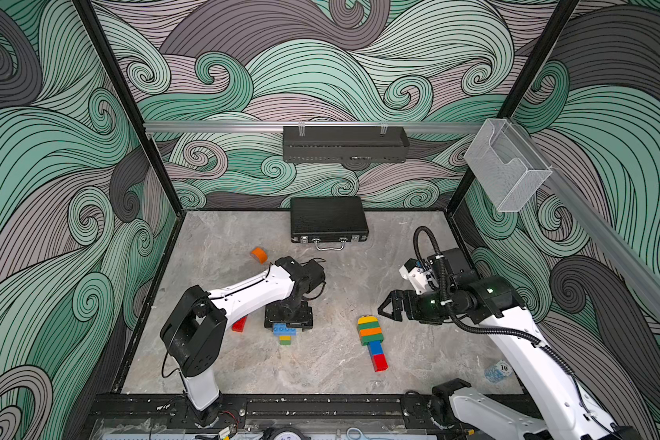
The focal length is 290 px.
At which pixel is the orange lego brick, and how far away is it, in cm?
(364, 332), 87.3 cm
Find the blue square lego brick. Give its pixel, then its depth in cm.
(375, 348), 84.2 cm
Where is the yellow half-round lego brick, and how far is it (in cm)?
(364, 318), 88.8 cm
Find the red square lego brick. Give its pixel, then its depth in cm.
(380, 363), 81.3 cm
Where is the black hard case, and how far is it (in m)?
(329, 221), 1.227 m
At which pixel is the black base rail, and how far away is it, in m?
(377, 411), 0.764 m
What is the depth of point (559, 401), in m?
0.391
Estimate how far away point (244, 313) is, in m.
0.522
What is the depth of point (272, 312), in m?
0.753
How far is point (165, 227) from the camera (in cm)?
117.3
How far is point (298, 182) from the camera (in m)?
1.177
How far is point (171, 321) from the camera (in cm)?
48.9
